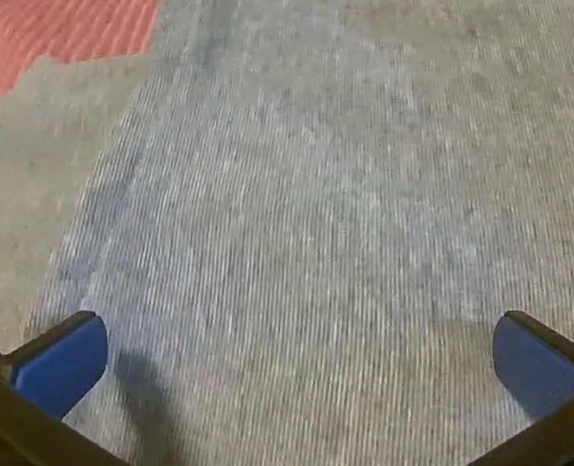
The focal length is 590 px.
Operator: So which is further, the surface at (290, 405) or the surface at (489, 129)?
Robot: surface at (489, 129)
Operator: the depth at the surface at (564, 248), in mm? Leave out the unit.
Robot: 147
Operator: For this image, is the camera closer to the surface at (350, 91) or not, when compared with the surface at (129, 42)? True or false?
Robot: True.
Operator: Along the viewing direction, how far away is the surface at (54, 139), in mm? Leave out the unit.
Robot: 259
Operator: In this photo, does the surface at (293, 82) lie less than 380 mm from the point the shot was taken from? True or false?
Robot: True.
